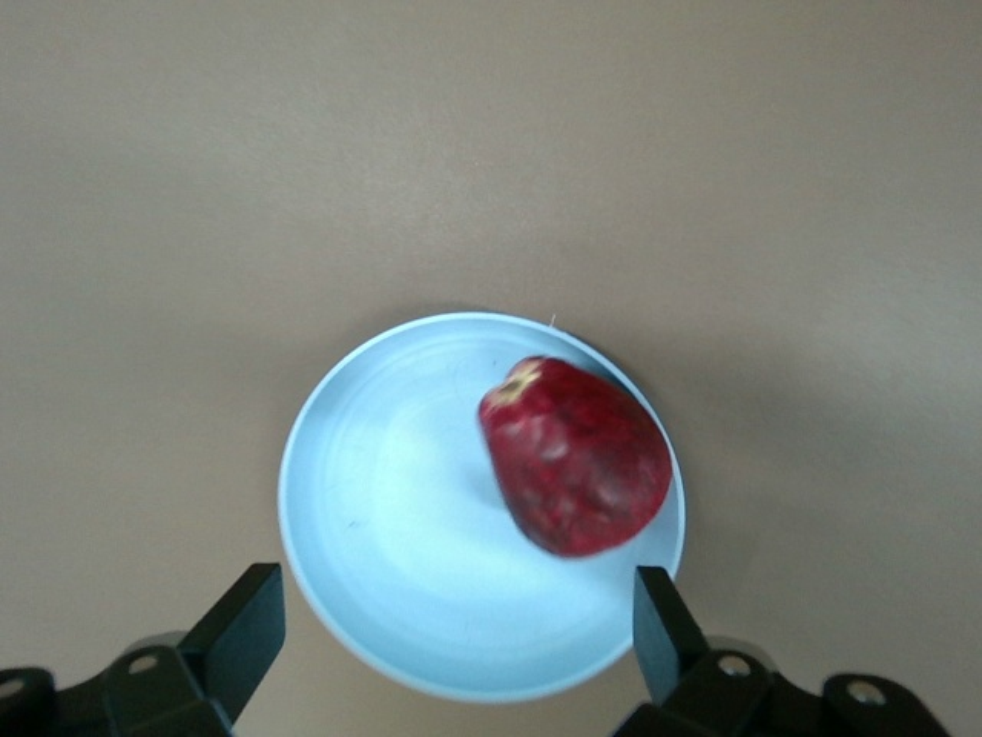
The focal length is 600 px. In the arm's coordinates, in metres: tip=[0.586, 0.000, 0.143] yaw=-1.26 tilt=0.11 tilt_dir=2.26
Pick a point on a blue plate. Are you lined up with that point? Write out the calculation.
Blue plate: pixel (410, 559)
Spot straight below the gripper: (504, 458)
Offset right in the picture ≈ -0.051 m
Offset up in the picture ≈ -0.055 m
Picture right, in the arm's axes = (cos(yaw), sin(yaw)) = (cos(-1.26), sin(-1.26)) = (0.306, -0.952)
Picture up, in the arm's axes = (-sin(yaw), cos(yaw)) = (0.952, 0.306)
Move = offset right × picture right + offset up × picture up = -0.051 × (0.306, -0.952) + (-0.055) × (0.952, 0.306) = (-0.068, 0.032) m
Goal = tip + move = (0.586, 0.000) + (-0.068, 0.032) = (0.518, 0.032) m
Length of the move = √((-0.068)² + 0.032²) = 0.075 m
Lined up (within 0.02 m)? 0.075 ≥ 0.02, so no
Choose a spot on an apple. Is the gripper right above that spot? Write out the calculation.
Apple: pixel (580, 459)
Spot straight below the gripper: (504, 458)
Offset right in the picture ≈ 0.036 m
Offset up in the picture ≈ 0.024 m
Picture right, in the arm's axes = (cos(yaw), sin(yaw)) = (cos(-1.26), sin(-1.26)) = (0.306, -0.952)
Picture up, in the arm's axes = (-sin(yaw), cos(yaw)) = (0.952, 0.306)
Move = offset right × picture right + offset up × picture up = 0.036 × (0.306, -0.952) + 0.024 × (0.952, 0.306) = (0.034, -0.027) m
Goal = tip + move = (0.586, 0.000) + (0.034, -0.027) = (0.620, -0.027) m
Length of the move = √(0.034² + (-0.027)²) = 0.043 m
Lined up (within 0.02 m)? 0.043 ≥ 0.02, so no
